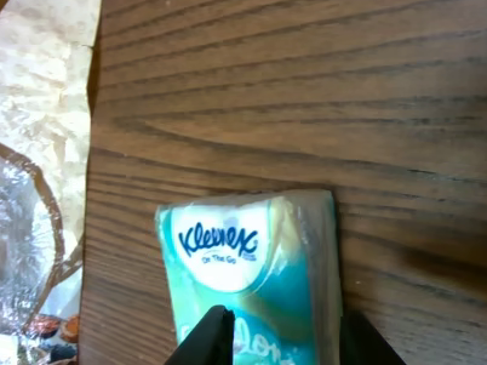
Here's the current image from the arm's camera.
[request] Should you shift left or right to be lined up with the packet at (247, 245)?
[A] right [B] left
[reply] [B] left
[request] Moving forward 3cm along where it's aimed, does the hand stay short of the packet at (247, 245)?
[A] Yes [B] No
[reply] [B] No
